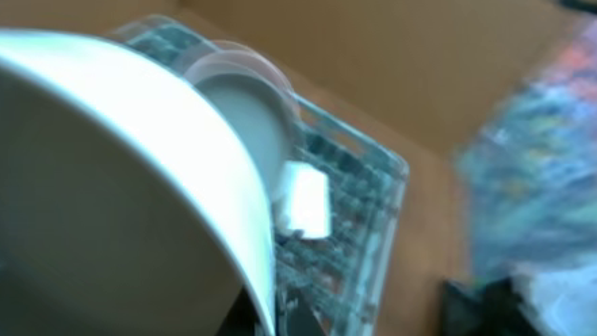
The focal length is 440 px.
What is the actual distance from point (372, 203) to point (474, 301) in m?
0.250

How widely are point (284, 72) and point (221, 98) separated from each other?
472 mm

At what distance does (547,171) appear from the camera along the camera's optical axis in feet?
3.347

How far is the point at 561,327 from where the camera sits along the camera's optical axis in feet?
1.553

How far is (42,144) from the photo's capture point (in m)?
0.119

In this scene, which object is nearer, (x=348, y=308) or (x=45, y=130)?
(x=45, y=130)

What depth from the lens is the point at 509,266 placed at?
116.1 centimetres

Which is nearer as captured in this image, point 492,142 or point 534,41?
point 534,41

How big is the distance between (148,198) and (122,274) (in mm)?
29

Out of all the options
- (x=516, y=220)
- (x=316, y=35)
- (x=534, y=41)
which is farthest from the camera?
(x=516, y=220)

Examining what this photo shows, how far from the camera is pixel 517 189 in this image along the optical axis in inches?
41.79

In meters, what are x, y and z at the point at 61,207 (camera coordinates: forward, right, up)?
(0.128, -0.072, -0.012)

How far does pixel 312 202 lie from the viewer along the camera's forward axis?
0.597m

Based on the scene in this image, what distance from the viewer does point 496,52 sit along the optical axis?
35.80 inches

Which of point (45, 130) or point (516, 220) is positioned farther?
point (516, 220)

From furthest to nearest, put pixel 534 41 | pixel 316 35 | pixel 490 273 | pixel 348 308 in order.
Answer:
1. pixel 490 273
2. pixel 316 35
3. pixel 534 41
4. pixel 348 308

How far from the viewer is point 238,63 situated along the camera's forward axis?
0.598 meters

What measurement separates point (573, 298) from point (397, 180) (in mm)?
317

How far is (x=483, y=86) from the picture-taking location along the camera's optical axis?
0.953m

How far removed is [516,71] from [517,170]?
9.55 inches

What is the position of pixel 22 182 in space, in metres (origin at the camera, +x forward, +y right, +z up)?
(0.124, -0.081, -0.004)

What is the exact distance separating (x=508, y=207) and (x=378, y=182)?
47.5 centimetres

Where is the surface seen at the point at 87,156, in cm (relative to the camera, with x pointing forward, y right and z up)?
(11.9, -5.9, 0.3)
